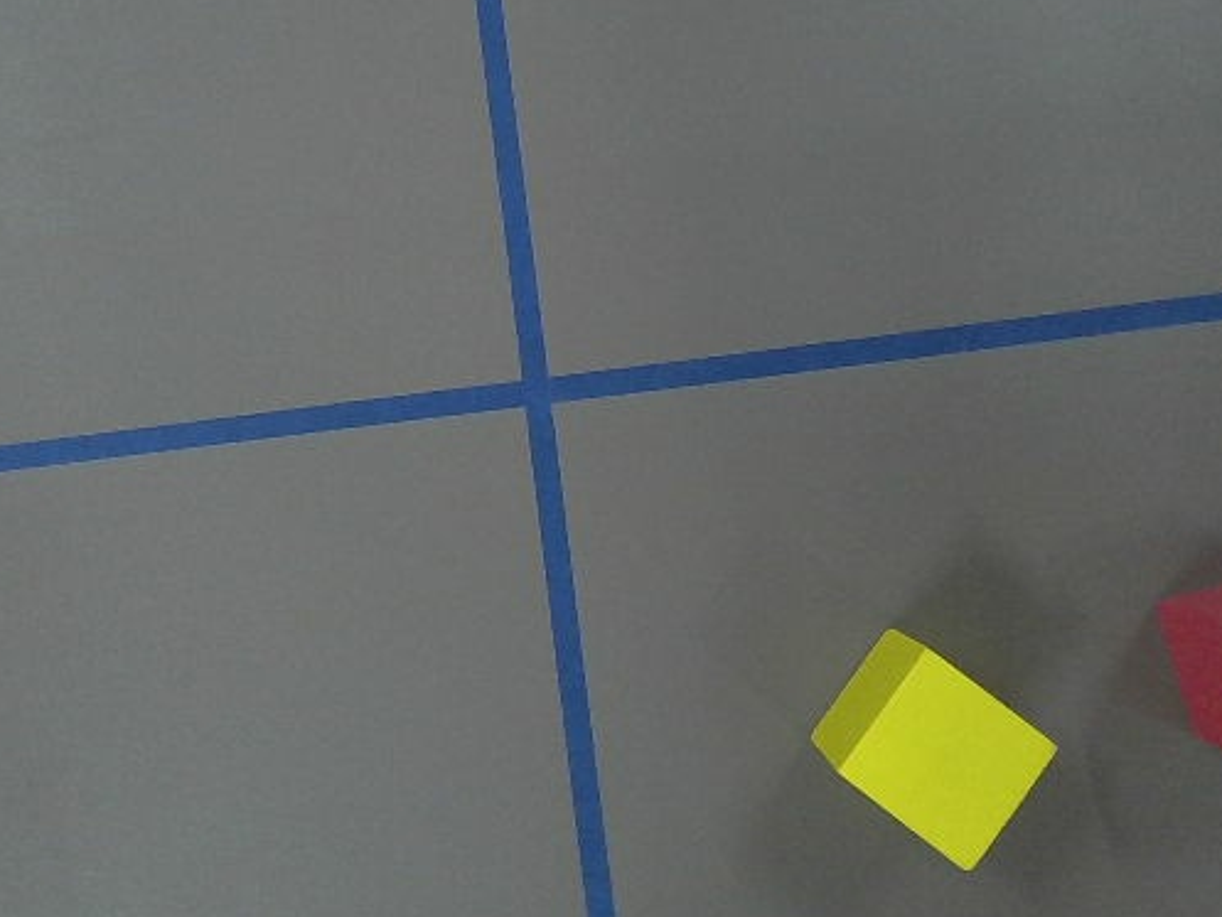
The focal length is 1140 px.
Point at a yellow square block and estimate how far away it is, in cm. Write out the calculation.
Pixel: (913, 733)
Opposite edges: (885, 807), (978, 686)
Apparent size = √((978 - 885)² + (807 - 686)²) = 153 px
Real size ≈ 4.8 cm
Depth = focal length · real size / apparent size = 1140 · 4.8 / 153 = 35.8 cm
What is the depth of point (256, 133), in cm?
45.3
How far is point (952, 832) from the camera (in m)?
0.359
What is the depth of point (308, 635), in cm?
43.0
